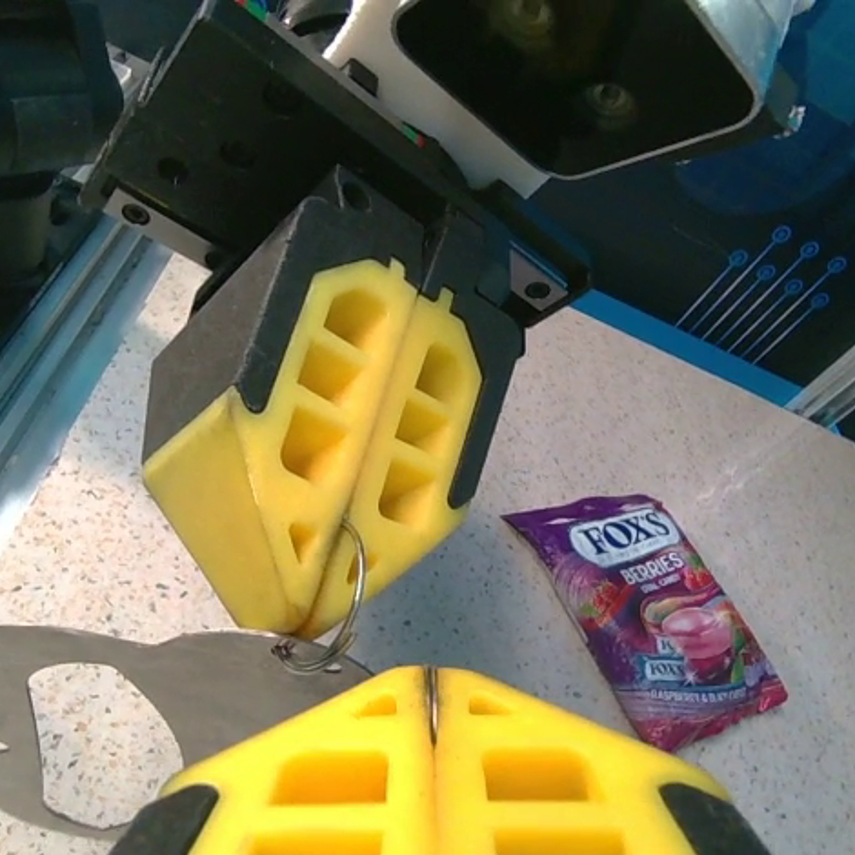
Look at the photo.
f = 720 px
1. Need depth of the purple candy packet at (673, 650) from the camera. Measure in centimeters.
40.5 cm
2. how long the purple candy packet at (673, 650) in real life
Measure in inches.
6.3 in
